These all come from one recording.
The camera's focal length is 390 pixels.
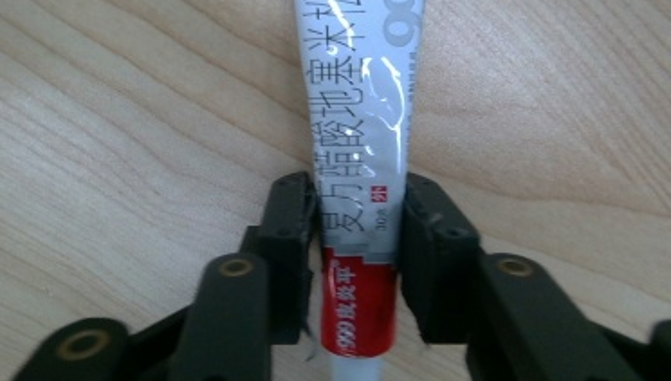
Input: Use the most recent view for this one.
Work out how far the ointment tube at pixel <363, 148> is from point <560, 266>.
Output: 8.0 centimeters
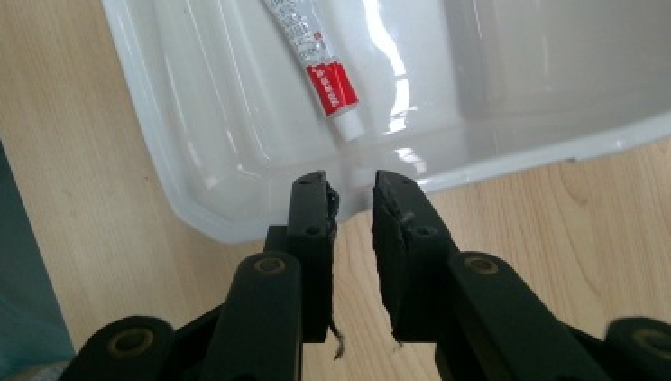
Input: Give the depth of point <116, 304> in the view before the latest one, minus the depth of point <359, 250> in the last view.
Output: -14.0 centimeters
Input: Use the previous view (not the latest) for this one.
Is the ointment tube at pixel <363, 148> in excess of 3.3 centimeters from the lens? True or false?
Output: True
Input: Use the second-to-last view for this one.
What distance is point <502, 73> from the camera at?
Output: 9.8 centimeters
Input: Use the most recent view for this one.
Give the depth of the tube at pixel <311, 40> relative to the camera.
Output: 22.8 centimeters
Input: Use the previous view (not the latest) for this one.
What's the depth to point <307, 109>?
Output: 9.8 centimeters
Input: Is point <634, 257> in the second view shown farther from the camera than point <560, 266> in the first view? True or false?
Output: True
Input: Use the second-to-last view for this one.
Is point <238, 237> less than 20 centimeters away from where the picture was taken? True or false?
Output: True
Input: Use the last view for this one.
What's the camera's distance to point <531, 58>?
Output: 24.5 centimeters
